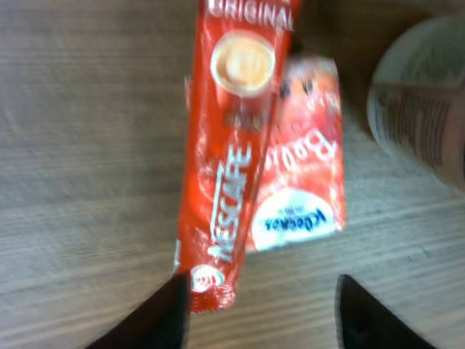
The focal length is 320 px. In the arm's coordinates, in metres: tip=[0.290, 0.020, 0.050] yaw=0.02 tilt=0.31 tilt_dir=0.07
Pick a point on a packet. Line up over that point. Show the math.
Packet: pixel (243, 38)
Where the gripper would land: (242, 242)
Offset right in the image ≈ 0.001 m
Offset up in the image ≈ 0.070 m
Image right, in the arm's axes = (cos(yaw), sin(yaw)) = (cos(0.02), sin(0.02)) = (1.000, 0.020)
Image up, in the arm's axes = (-sin(yaw), cos(yaw)) = (-0.020, 1.000)
Move = offset right × image right + offset up × image up = 0.001 × (1.000, 0.020) + 0.070 × (-0.020, 1.000) = (0.000, 0.070) m
Goal = tip + move = (0.290, 0.020) + (0.000, 0.070) = (0.290, 0.090) m
Length of the move = √(0.000² + 0.070²) = 0.070 m
Lined up before moving (within 0.02 m)? 0.070 ≥ 0.02, so no
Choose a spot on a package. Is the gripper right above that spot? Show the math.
Package: pixel (299, 213)
Where the gripper would land: (242, 242)
Offset right in the image ≈ 0.023 m
Offset up in the image ≈ 0.009 m
Image right, in the arm's axes = (cos(yaw), sin(yaw)) = (cos(0.02), sin(0.02)) = (1.000, 0.020)
Image up, in the arm's axes = (-sin(yaw), cos(yaw)) = (-0.020, 1.000)
Move = offset right × image right + offset up × image up = 0.023 × (1.000, 0.020) + 0.009 × (-0.020, 1.000) = (0.023, 0.009) m
Goal = tip + move = (0.290, 0.020) + (0.023, 0.009) = (0.313, 0.029) m
Length of the move = √(0.023² + 0.009²) = 0.025 m
Lined up (within 0.02 m)? 0.025 ≥ 0.02, so no
